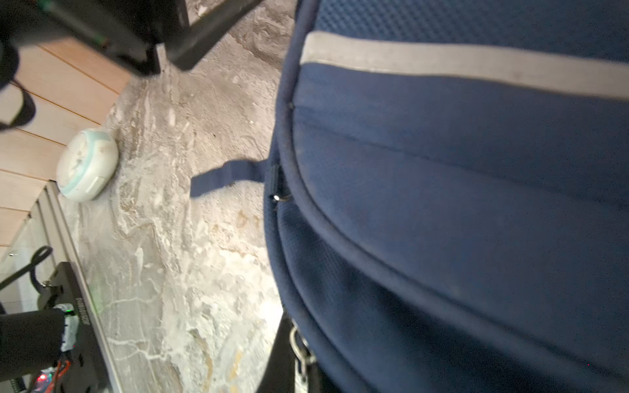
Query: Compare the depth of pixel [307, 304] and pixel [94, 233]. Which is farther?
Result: pixel [94, 233]
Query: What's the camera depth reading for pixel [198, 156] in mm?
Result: Maybe 268 millimetres.
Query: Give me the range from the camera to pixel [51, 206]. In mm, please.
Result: It's about 409 millimetres away.
